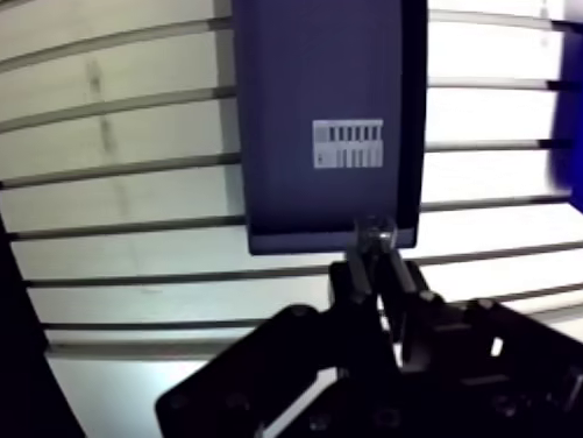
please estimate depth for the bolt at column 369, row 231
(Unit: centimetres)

17.1

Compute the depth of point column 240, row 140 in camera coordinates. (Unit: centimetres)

29.0

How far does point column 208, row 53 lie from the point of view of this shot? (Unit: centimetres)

29.5

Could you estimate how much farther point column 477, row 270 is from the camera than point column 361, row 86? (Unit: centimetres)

7.2

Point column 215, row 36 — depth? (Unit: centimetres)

29.0

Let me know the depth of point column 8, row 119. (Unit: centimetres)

30.4

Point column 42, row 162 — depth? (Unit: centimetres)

32.1

